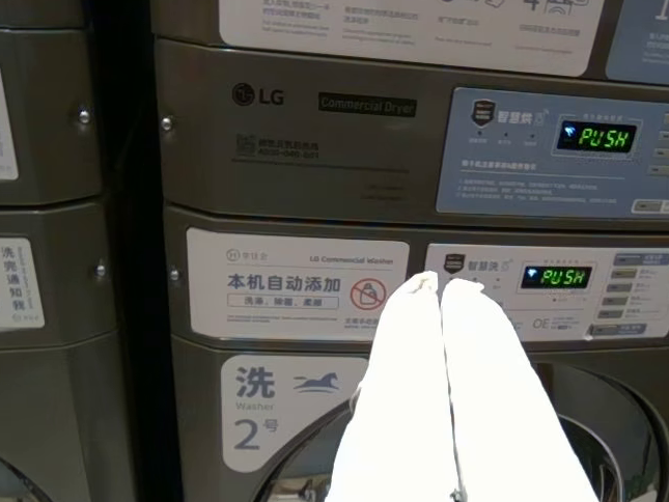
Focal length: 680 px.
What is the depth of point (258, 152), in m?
0.536
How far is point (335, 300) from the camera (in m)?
0.622
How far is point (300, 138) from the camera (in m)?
0.534
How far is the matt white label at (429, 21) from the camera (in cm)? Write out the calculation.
Actual size ≈ 28.5 cm
Opposite edges: (220, 21), (598, 21)
Size in the image = 598 − 220 = 378 px
Distance = focal length × actual size ÷ size in the image = 680 × 28.5 ÷ 378 = 51.3 cm
